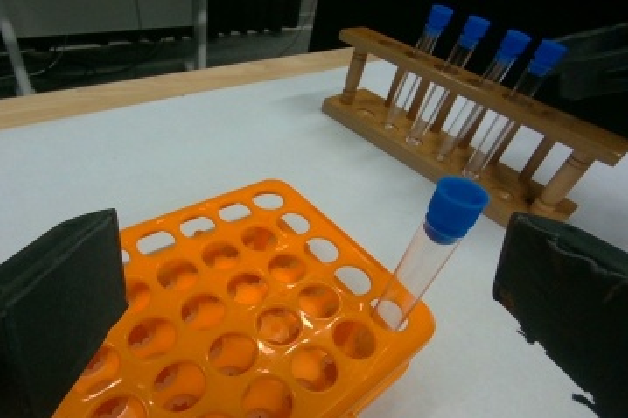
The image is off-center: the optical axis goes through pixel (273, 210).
Tell me the x, y and z of the blue-capped test tube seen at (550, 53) as seen from the camera, in cm, with x right, y down, z forward. (19.0, -10.8, 25.8)
